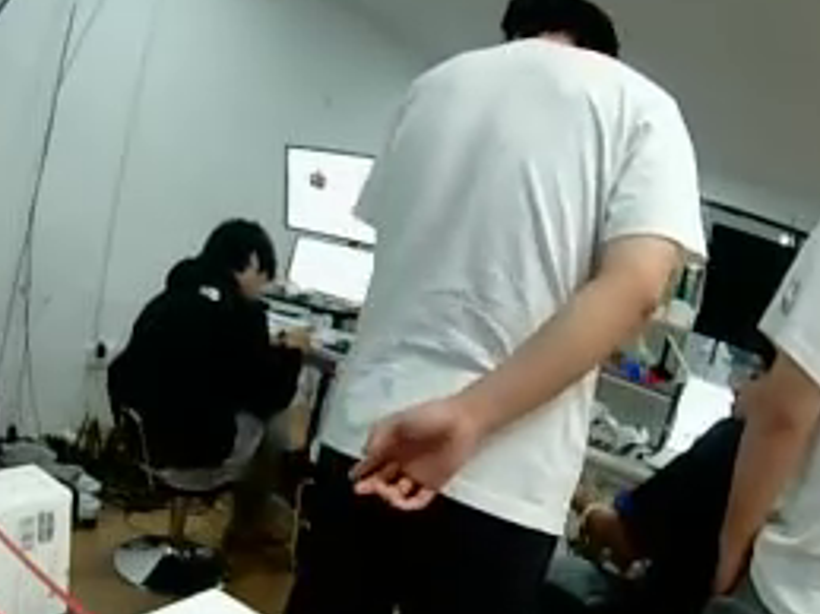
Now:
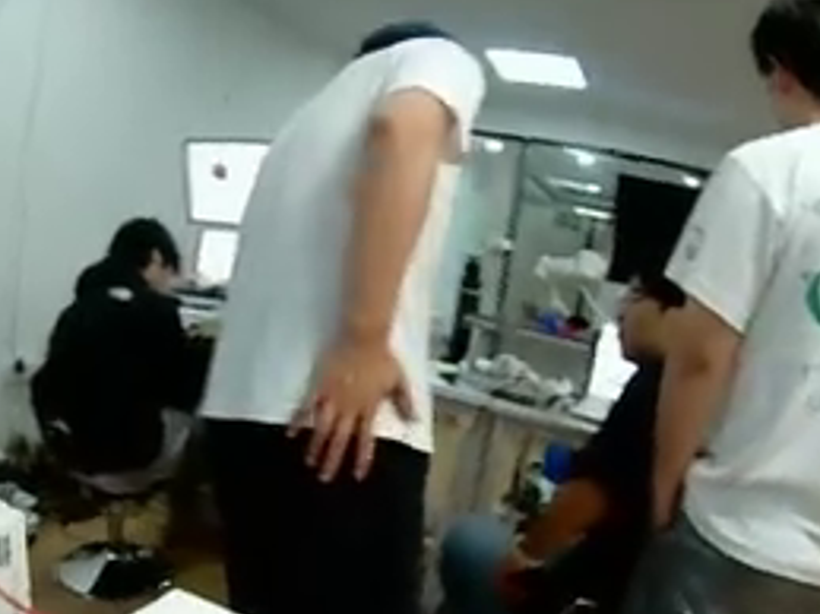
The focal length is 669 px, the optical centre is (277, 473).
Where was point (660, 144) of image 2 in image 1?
[755, 197]
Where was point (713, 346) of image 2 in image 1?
[799, 407]
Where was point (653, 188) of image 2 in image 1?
[747, 241]
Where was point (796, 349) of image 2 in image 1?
out of view
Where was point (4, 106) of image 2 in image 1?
[110, 92]
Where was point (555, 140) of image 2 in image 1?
hidden
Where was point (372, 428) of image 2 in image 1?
moved
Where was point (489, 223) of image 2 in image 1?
hidden
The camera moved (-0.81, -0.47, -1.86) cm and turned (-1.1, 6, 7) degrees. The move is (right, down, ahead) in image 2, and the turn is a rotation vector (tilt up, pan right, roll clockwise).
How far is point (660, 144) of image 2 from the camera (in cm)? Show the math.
Match in image 1: (755, 197)
Lens distortion: too large to triangulate
Depth by eye ≈ 458.2 cm
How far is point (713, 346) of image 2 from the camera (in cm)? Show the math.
Match in image 1: (799, 407)
Lens distortion: too large to triangulate
Depth by eye ≈ 71.4 cm
